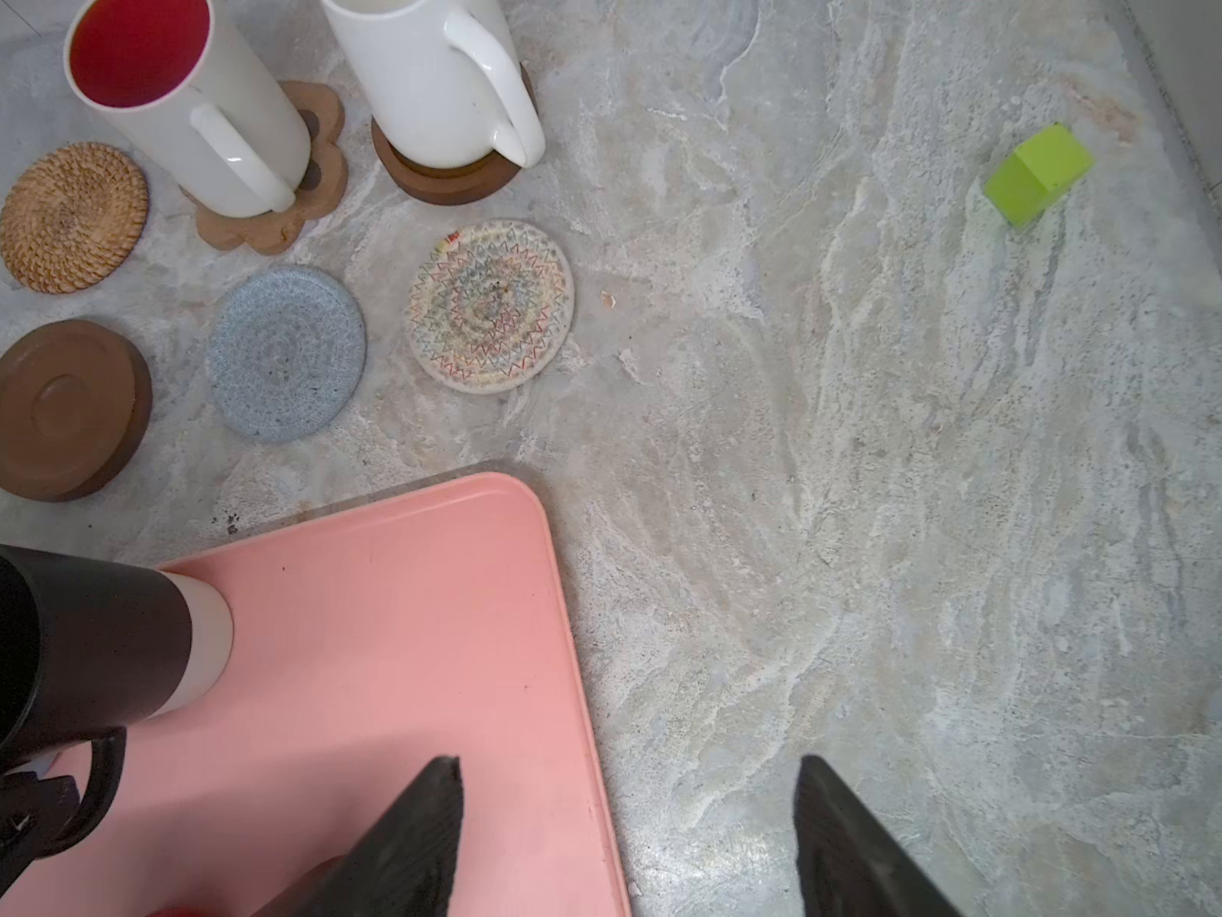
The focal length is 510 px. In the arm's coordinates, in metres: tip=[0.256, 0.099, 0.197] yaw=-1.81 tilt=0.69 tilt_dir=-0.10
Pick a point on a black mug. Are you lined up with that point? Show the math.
Black mug: pixel (59, 647)
Spot straight below the gripper: (652, 672)
Offset right in the picture ≈ -0.228 m
Offset up in the picture ≈ 0.020 m
Picture right, in the arm's axes = (cos(yaw), sin(yaw)) = (cos(-1.81), sin(-1.81)) = (-0.237, -0.972)
Picture up, in the arm's axes = (-sin(yaw), cos(yaw)) = (0.972, -0.237)
Move = offset right × picture right + offset up × picture up = -0.228 × (-0.237, -0.972) + 0.020 × (0.972, -0.237) = (0.073, 0.217) m
Target = tip + move = (0.256, 0.099) + (0.073, 0.217) = (0.329, 0.316) m
Length of the move = √(0.073² + 0.217²) = 0.229 m
Lined up (within 0.02 m)? 0.229 ≥ 0.02, so no
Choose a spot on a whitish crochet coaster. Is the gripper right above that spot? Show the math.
Whitish crochet coaster: pixel (492, 297)
Spot straight below the gripper: (652, 672)
Offset right in the picture ≈ -0.093 m
Offset up in the picture ≈ 0.208 m
Picture right, in the arm's axes = (cos(yaw), sin(yaw)) = (cos(-1.81), sin(-1.81)) = (-0.237, -0.972)
Picture up, in the arm's axes = (-sin(yaw), cos(yaw)) = (0.972, -0.237)
Move = offset right × picture right + offset up × picture up = -0.093 × (-0.237, -0.972) + 0.208 × (0.972, -0.237) = (0.224, 0.041) m
Target = tip + move = (0.256, 0.099) + (0.224, 0.041) = (0.480, 0.140) m
Length of the move = √(0.224² + 0.041²) = 0.228 m
Lined up (within 0.02 m)? 0.228 ≥ 0.02, so no
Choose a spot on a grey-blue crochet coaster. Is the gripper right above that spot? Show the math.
Grey-blue crochet coaster: pixel (288, 341)
Spot straight below the gripper: (652, 672)
Offset right in the picture ≈ -0.223 m
Offset up in the picture ≈ 0.188 m
Picture right, in the arm's axes = (cos(yaw), sin(yaw)) = (cos(-1.81), sin(-1.81)) = (-0.237, -0.972)
Picture up, in the arm's axes = (-sin(yaw), cos(yaw)) = (0.972, -0.237)
Move = offset right × picture right + offset up × picture up = -0.223 × (-0.237, -0.972) + 0.188 × (0.972, -0.237) = (0.236, 0.172) m
Target = tip + move = (0.256, 0.099) + (0.236, 0.172) = (0.492, 0.271) m
Length of the move = √(0.236² + 0.172²) = 0.292 m
Lined up (within 0.02 m)? 0.292 ≥ 0.02, so no
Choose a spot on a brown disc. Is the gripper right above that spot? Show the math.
Brown disc: pixel (64, 406)
Spot straight below the gripper: (652, 672)
Offset right in the picture ≈ -0.370 m
Offset up in the picture ≈ 0.156 m
Picture right, in the arm's axes = (cos(yaw), sin(yaw)) = (cos(-1.81), sin(-1.81)) = (-0.237, -0.972)
Picture up, in the arm's axes = (-sin(yaw), cos(yaw)) = (0.972, -0.237)
Move = offset right × picture right + offset up × picture up = -0.370 × (-0.237, -0.972) + 0.156 × (0.972, -0.237) = (0.239, 0.323) m
Target = tip + move = (0.256, 0.099) + (0.239, 0.323) = (0.495, 0.422) m
Length of the move = √(0.239² + 0.323²) = 0.402 m
Lined up (within 0.02 m)? 0.402 ≥ 0.02, so no
